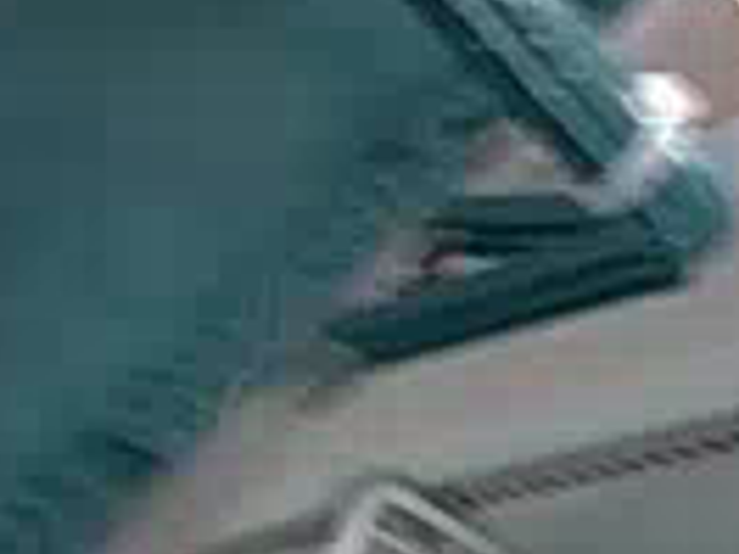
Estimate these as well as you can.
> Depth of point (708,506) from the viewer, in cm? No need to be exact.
45 centimetres.
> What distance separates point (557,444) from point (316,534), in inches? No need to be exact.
7 inches.
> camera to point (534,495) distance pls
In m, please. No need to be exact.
0.50 metres.
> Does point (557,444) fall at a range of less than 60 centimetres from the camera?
Yes.
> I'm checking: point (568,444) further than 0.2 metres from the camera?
Yes.
